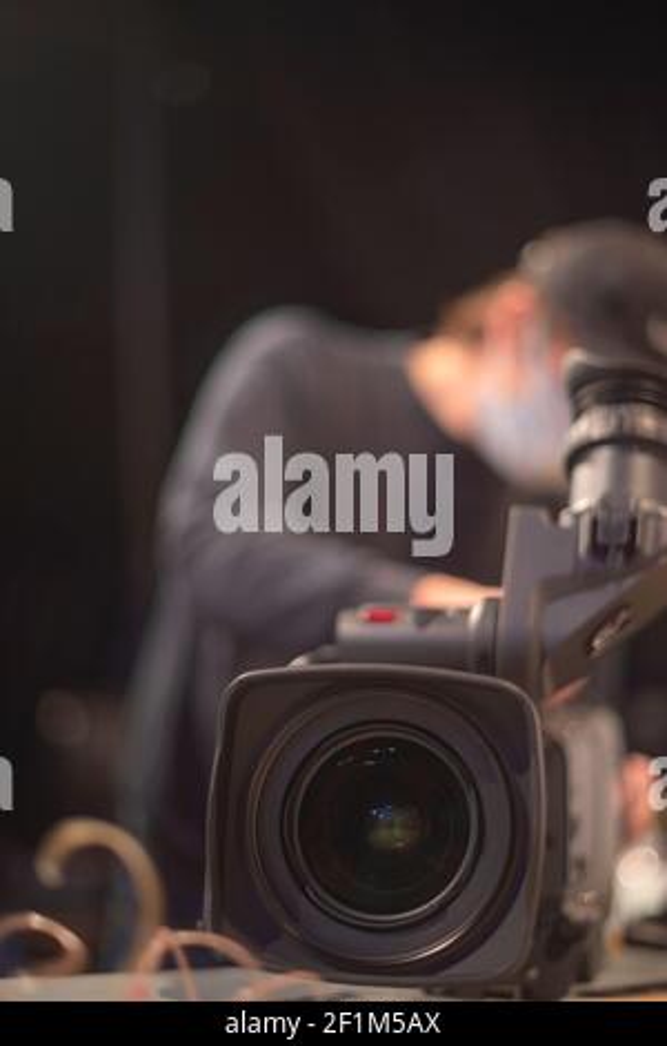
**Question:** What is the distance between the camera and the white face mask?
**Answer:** Maybe 2.04 m.

